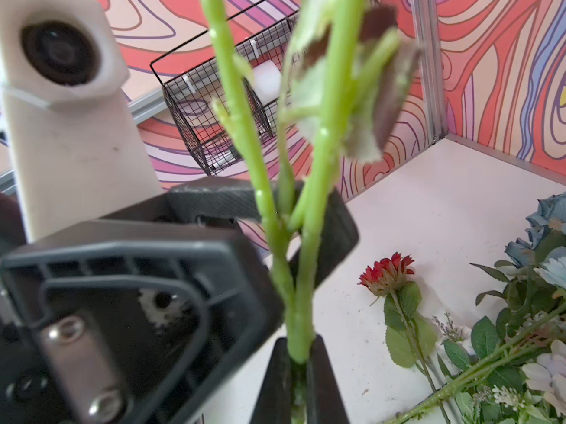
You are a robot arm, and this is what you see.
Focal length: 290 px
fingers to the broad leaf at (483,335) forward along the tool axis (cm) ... 16
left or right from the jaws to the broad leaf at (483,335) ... right
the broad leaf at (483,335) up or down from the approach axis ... down
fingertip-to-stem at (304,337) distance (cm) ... 2
